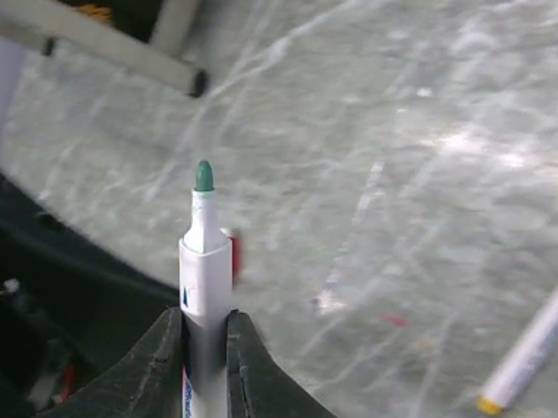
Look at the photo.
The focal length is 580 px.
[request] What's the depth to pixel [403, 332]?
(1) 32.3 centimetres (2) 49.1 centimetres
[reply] 1
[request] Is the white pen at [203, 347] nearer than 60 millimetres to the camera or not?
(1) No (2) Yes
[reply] 1
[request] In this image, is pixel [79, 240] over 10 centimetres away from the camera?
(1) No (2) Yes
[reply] 2
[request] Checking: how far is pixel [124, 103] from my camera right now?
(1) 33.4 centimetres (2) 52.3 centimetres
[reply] 2
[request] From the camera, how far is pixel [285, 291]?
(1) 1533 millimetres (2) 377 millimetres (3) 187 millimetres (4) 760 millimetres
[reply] 2
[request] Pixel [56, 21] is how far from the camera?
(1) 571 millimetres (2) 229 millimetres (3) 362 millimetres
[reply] 3
